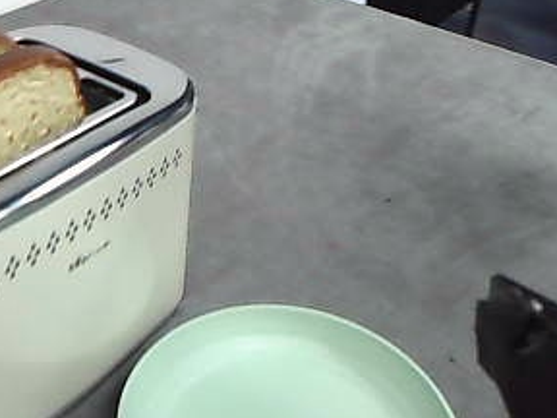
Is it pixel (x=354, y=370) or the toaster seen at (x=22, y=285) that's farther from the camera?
Pixel (x=354, y=370).

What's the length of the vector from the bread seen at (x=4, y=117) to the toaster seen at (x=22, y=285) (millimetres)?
About 85 mm.

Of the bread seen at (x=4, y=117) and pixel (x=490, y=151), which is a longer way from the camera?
Pixel (x=490, y=151).

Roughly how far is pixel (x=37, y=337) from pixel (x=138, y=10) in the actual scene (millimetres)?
About 684 mm.

